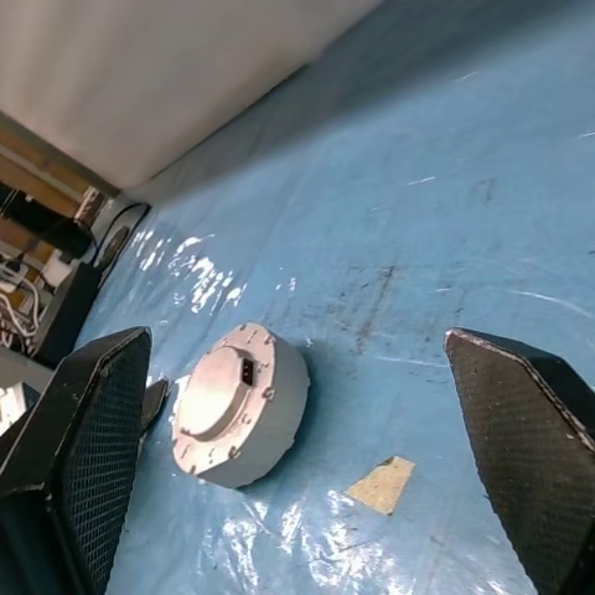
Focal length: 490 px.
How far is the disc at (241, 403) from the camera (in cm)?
26.6
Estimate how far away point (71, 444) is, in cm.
6.4
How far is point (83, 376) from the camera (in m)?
0.076
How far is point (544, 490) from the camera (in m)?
0.070
